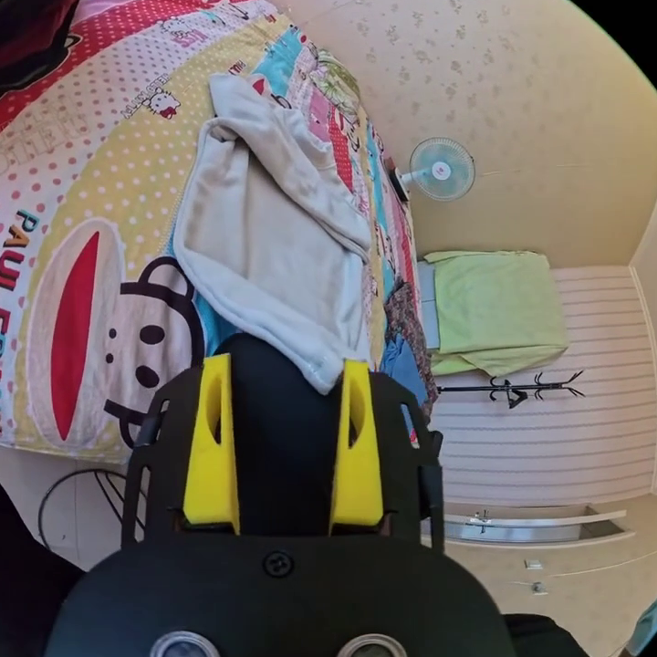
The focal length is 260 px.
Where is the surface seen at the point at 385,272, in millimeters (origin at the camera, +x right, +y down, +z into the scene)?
(197, -193, 877)

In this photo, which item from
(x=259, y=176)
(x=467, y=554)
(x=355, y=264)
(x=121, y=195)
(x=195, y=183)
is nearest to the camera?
(x=121, y=195)

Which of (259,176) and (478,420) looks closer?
(259,176)

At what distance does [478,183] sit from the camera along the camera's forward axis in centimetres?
152.0

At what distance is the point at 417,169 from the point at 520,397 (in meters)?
1.895

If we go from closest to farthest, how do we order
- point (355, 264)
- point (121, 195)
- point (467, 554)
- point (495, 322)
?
point (121, 195) < point (355, 264) < point (467, 554) < point (495, 322)

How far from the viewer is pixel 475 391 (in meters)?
2.105

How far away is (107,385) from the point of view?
6.10 inches

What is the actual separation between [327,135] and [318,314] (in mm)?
624

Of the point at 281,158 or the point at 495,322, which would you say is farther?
the point at 495,322

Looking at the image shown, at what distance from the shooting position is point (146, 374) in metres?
0.186

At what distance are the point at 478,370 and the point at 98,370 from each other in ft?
8.163

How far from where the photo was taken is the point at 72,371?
0.131 m

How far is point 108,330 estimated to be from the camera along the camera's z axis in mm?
161

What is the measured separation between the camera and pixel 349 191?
0.680 meters

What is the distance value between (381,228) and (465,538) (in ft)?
6.156

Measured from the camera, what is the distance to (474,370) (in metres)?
2.115

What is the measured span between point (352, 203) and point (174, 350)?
2.049ft

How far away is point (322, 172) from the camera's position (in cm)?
56.2

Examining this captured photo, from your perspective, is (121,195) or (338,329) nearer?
(121,195)

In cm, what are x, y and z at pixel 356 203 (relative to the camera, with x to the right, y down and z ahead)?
(9.0, -37.1, 73.4)

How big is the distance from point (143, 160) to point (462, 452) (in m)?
2.714

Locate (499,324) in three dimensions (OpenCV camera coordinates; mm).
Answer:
(1398, -73, 1885)
